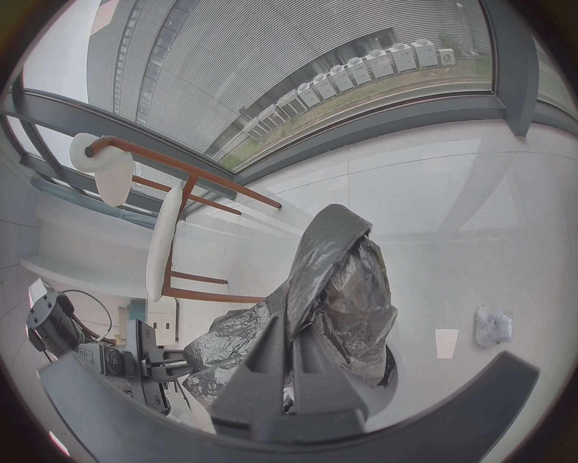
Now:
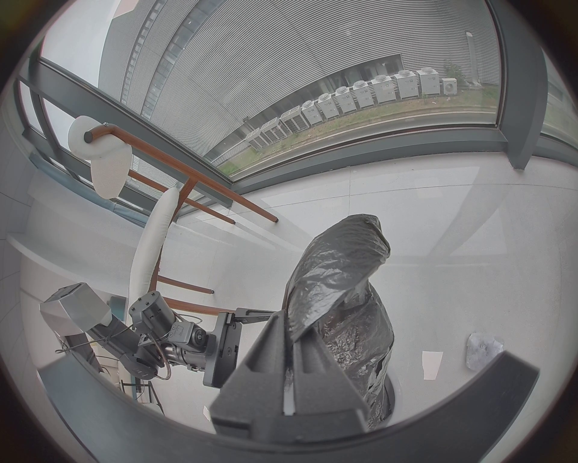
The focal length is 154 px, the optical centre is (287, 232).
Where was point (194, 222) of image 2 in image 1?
[202, 217]
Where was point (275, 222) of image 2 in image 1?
[279, 207]
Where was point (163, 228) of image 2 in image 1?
[170, 227]
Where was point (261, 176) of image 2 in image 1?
[262, 165]
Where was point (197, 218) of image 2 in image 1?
[204, 214]
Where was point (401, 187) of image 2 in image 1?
[401, 162]
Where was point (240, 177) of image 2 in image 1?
[242, 168]
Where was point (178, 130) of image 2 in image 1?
[175, 130]
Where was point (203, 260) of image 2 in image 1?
[214, 253]
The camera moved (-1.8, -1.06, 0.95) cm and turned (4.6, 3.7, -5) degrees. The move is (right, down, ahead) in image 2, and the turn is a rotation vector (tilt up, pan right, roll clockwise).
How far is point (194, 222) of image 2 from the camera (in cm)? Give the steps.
In image 1: (202, 217)
Lens distortion: too large to triangulate
Depth by eye ≈ 135.0 cm
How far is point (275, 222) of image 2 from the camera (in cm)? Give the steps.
In image 1: (279, 207)
Lens distortion: small
With the camera's turn undone = (279, 207) rotated by (-4.6, -3.7, 5) degrees = (271, 218)
Disparity in x = 271 - 275 = -4 px, too small to triangulate
Depth by eye ≈ 68.6 cm
